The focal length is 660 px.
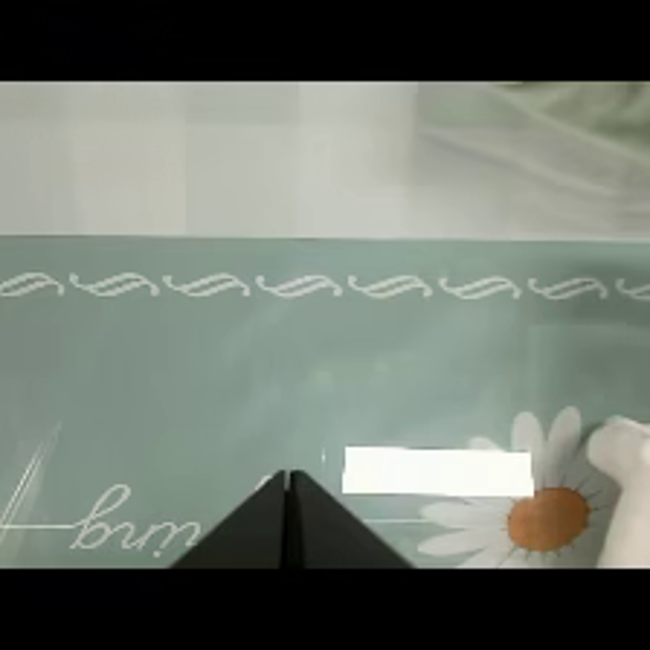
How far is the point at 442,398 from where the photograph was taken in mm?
299

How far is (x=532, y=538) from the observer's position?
336mm

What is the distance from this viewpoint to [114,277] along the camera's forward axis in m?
0.266

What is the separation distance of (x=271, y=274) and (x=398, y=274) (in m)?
0.052

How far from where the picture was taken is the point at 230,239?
262 mm

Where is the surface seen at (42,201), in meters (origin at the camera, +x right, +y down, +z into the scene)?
(-0.090, -0.060, 0.251)

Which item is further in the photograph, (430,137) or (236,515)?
(430,137)

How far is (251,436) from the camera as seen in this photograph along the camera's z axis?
303 millimetres

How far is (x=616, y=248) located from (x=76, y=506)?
26.4cm

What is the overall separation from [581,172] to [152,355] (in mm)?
186

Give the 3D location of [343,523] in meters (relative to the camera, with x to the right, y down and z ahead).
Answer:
(0.014, 0.037, 0.152)

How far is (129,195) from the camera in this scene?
0.252 m

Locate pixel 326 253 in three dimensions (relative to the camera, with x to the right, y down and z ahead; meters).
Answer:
(0.018, -0.043, 0.266)

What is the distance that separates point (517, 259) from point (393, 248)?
0.052m

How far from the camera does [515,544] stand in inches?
13.22

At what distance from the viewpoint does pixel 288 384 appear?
0.292 m

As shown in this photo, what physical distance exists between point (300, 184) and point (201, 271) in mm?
52

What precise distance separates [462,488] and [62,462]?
0.189m

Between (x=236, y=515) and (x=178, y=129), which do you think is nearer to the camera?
(x=236, y=515)

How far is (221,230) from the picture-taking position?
0.852 feet

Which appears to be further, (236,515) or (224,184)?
(224,184)
